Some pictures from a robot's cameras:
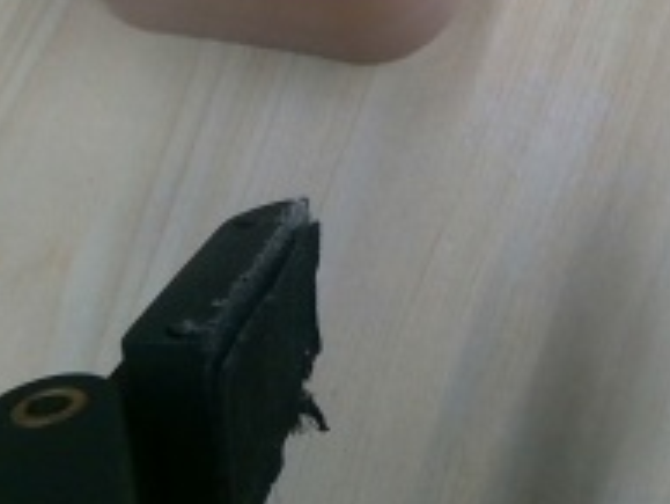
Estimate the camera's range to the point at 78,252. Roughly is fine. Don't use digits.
Seventeen centimetres
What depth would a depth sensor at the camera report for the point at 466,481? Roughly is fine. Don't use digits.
Fifteen centimetres
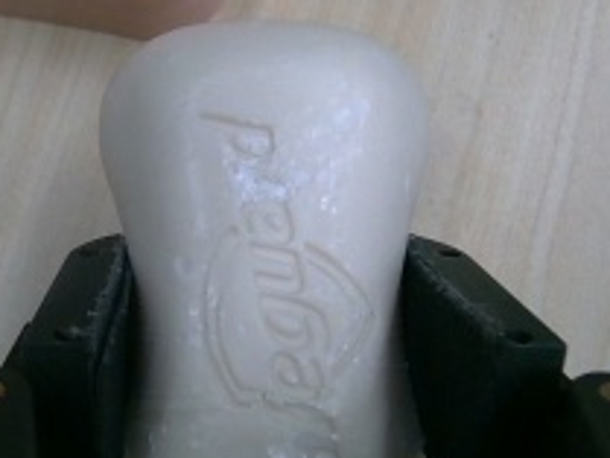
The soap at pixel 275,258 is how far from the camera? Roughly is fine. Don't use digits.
Seven centimetres
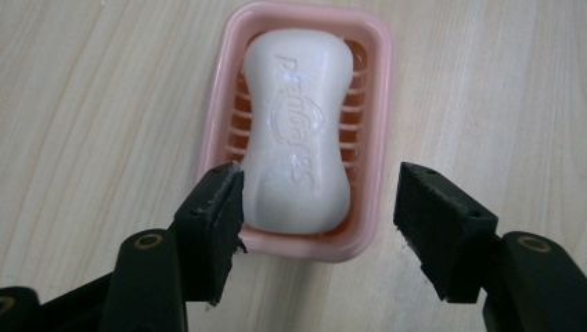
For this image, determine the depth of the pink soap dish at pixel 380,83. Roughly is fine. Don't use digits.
Fourteen centimetres
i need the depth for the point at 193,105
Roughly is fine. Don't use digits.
Eighteen centimetres
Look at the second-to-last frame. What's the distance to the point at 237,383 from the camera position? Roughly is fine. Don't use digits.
Seven centimetres
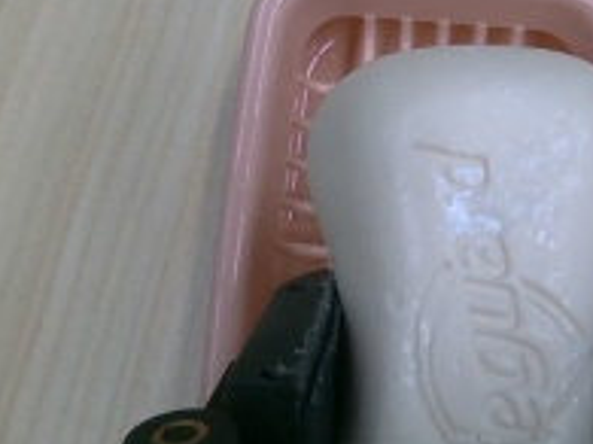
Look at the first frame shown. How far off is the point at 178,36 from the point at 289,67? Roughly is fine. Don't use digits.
Three centimetres
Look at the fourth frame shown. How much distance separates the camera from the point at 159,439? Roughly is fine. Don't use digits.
Seven centimetres
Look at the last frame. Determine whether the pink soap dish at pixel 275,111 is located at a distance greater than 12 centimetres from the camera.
Yep
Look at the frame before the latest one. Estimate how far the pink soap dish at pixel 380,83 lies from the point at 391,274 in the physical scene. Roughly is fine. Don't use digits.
Ten centimetres
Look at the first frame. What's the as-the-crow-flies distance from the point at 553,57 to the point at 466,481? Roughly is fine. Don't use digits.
Nine centimetres
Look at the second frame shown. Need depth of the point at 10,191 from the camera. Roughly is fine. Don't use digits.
Fifteen centimetres
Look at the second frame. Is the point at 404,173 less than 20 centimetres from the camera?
Yep
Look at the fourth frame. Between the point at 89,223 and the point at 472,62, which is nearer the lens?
The point at 472,62
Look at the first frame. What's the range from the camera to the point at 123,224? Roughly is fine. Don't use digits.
Seventeen centimetres
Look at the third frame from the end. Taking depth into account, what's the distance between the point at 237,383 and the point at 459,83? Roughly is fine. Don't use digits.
Thirteen centimetres
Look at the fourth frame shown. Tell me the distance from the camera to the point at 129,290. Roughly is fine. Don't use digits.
Eighteen centimetres
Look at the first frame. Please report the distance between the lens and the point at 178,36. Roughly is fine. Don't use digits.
Eighteen centimetres
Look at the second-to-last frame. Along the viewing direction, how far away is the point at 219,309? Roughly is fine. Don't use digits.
Sixteen centimetres
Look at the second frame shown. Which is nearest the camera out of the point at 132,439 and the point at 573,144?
The point at 132,439
